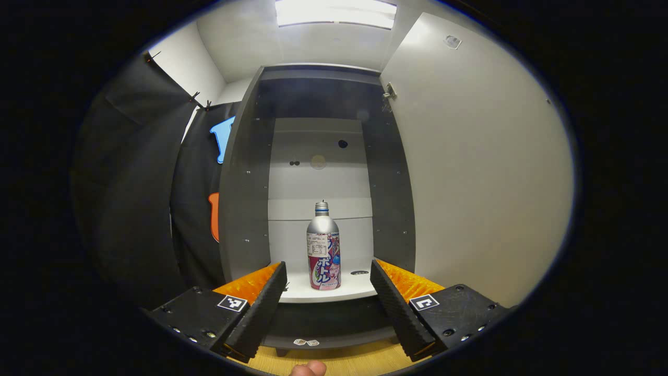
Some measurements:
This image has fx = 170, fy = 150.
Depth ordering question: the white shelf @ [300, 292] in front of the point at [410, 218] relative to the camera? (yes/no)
Yes
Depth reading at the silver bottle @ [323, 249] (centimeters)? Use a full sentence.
The depth of the silver bottle @ [323, 249] is 26.9 cm.
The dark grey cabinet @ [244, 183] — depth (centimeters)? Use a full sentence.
The depth of the dark grey cabinet @ [244, 183] is 30.6 cm.
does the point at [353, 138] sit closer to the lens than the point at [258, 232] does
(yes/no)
No
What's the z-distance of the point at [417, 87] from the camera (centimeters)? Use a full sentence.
Judging by eye, the point at [417, 87] is 24.2 cm from the camera.
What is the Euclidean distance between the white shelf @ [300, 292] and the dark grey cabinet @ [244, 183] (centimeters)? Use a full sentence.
The actual distance between the white shelf @ [300, 292] and the dark grey cabinet @ [244, 183] is close to 26.5 cm.
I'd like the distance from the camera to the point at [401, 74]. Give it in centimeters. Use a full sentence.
Judging by eye, the point at [401, 74] is 27.9 cm from the camera.
